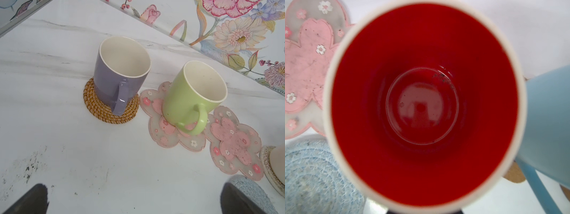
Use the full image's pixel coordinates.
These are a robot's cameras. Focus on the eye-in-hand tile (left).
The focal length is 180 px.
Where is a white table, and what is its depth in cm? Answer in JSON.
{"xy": [75, 158], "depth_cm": 26.2}
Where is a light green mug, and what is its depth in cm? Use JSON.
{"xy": [191, 97], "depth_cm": 27.9}
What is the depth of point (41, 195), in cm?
9.0
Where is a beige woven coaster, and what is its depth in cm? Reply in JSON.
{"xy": [269, 172], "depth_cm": 36.6}
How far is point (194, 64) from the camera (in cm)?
31.9
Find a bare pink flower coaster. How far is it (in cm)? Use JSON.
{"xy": [233, 141], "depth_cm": 38.4}
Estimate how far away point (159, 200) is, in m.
0.269
